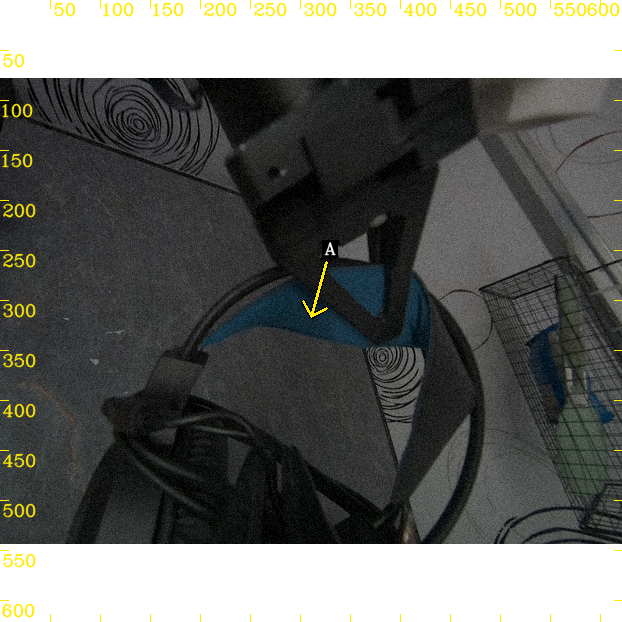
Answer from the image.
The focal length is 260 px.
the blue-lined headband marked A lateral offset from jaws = Right by 2.3 centimeters
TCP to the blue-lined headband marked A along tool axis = 6.3 centimeters
